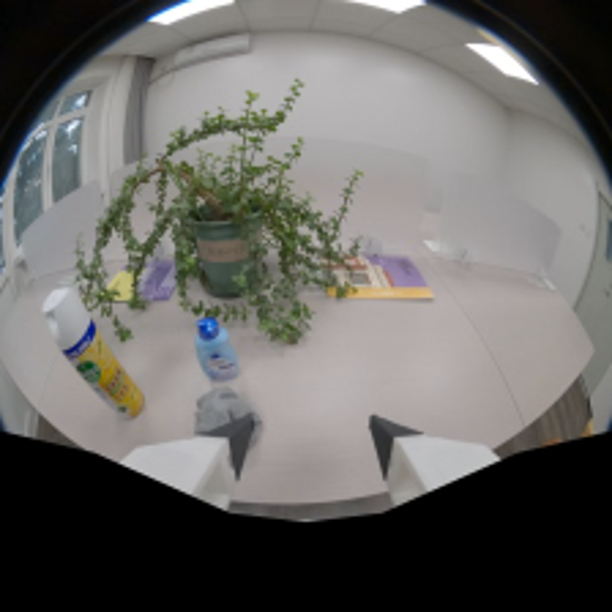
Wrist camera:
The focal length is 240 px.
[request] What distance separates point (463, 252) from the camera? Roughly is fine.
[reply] 662 millimetres
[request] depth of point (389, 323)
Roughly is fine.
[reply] 444 millimetres
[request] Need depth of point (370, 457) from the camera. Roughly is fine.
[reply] 252 millimetres
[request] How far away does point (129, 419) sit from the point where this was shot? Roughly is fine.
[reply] 251 millimetres
